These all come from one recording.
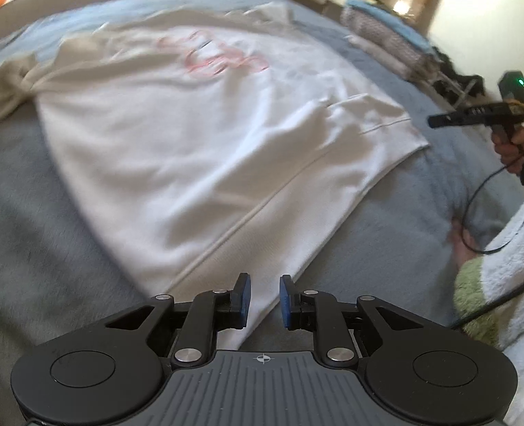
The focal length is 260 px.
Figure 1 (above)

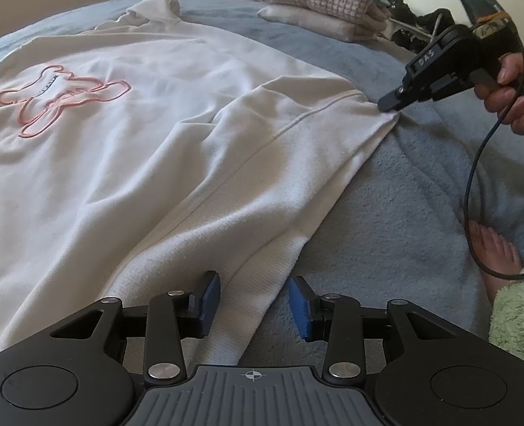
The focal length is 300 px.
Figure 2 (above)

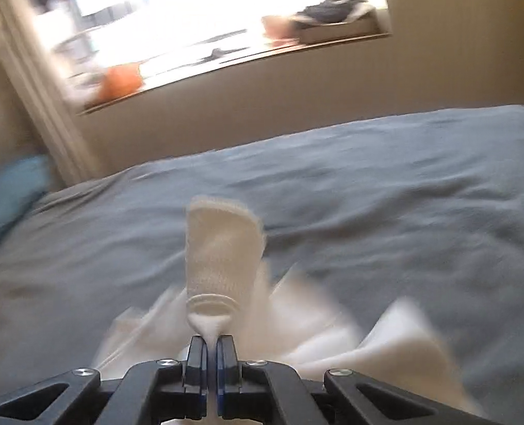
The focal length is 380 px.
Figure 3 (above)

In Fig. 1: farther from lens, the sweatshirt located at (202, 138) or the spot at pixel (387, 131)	spot at pixel (387, 131)
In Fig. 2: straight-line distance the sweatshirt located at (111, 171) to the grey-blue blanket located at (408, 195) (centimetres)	24.2
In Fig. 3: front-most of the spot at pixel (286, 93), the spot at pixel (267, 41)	spot at pixel (286, 93)
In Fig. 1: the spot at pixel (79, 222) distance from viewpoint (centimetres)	16.1
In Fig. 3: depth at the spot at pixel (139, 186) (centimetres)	89.4
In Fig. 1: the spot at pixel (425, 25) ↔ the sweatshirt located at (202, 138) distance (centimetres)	189.6
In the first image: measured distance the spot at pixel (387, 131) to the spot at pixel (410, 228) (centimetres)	15.8
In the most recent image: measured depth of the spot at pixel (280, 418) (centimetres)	7.2
